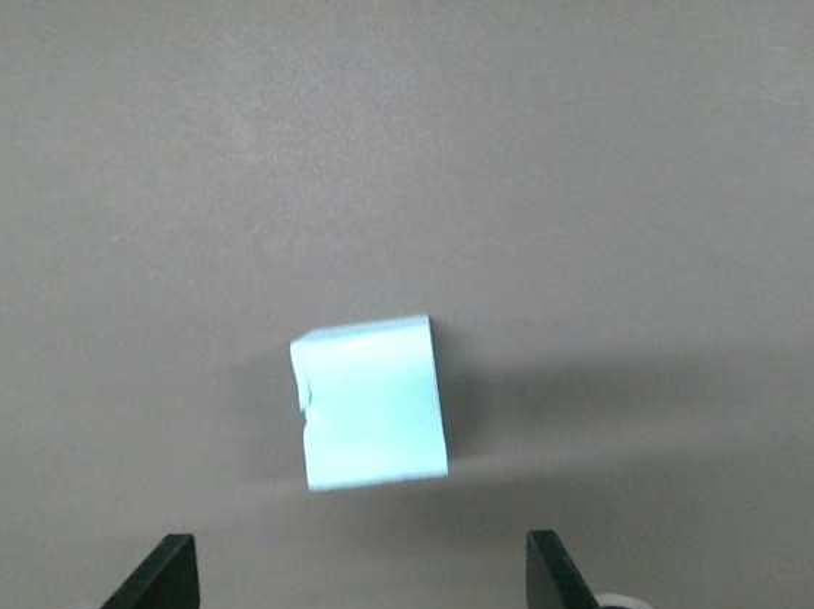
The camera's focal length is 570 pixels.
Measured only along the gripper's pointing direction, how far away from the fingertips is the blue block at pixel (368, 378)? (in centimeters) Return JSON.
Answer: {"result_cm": 8.4}
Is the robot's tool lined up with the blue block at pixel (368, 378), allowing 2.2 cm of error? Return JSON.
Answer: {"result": false}
